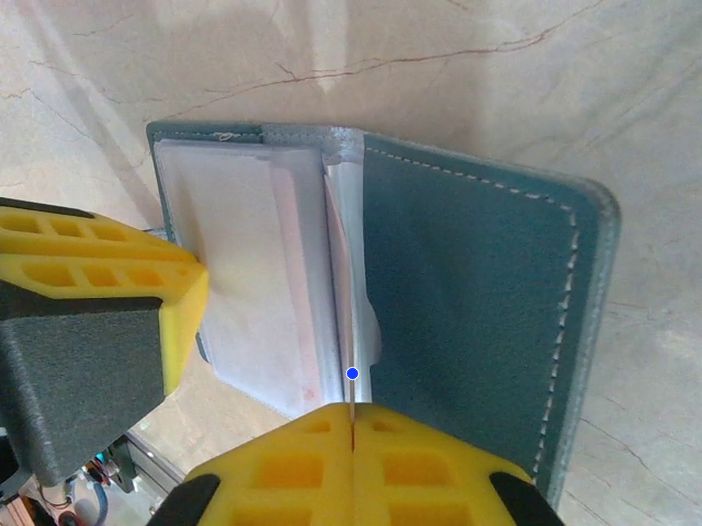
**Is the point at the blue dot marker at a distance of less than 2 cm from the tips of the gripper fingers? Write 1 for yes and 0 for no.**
0

